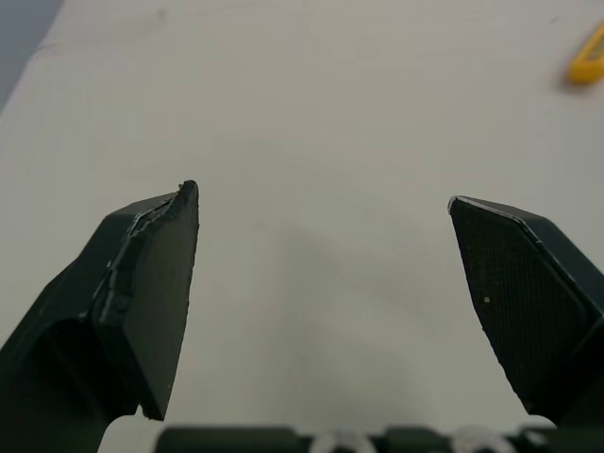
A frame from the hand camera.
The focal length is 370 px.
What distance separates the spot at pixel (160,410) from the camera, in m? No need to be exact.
I'd say 0.07 metres.

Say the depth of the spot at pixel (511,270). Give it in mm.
Around 72 millimetres.

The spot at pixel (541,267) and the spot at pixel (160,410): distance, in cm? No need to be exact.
Roughly 7 centimetres in a straight line.

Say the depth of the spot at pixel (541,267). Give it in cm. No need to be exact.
Maybe 6 centimetres.

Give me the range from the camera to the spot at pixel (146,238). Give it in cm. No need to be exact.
The depth is 6 centimetres.

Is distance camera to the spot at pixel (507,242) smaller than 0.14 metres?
yep

